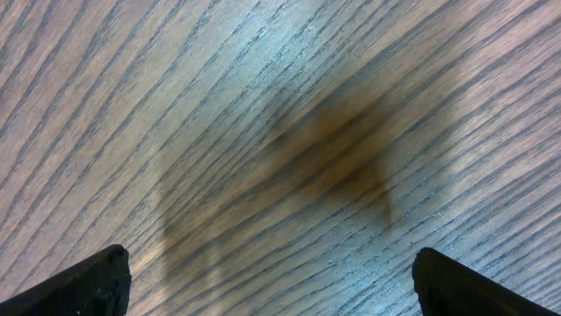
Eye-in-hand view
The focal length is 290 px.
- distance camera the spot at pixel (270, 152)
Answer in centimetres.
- approximately 11 cm
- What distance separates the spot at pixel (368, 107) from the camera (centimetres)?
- approximately 10 cm
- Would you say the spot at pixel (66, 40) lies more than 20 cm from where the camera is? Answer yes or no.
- no
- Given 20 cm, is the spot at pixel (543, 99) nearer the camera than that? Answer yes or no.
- yes
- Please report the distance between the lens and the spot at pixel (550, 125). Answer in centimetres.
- approximately 10 cm
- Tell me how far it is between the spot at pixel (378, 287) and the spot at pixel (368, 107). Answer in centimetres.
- approximately 7 cm
